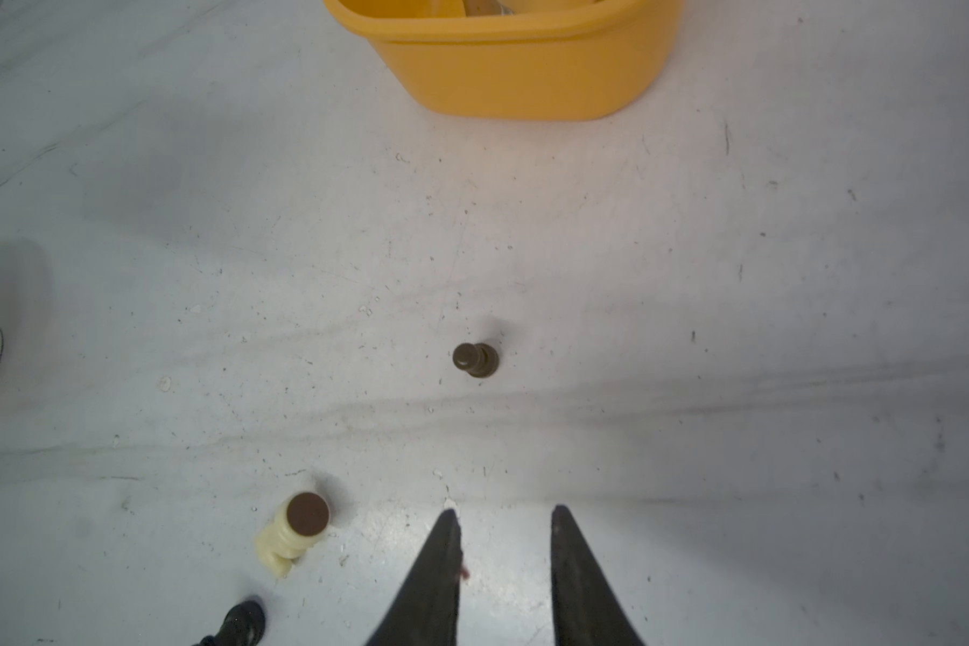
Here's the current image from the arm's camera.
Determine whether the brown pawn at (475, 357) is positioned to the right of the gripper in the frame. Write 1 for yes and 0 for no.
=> 0
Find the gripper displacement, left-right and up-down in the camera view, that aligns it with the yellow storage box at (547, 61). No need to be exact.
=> The move is 2 cm to the right and 11 cm up.
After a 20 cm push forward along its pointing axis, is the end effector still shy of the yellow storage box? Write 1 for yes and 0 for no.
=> 0
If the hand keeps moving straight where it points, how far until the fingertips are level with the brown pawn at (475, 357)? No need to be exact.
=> 7 cm more.
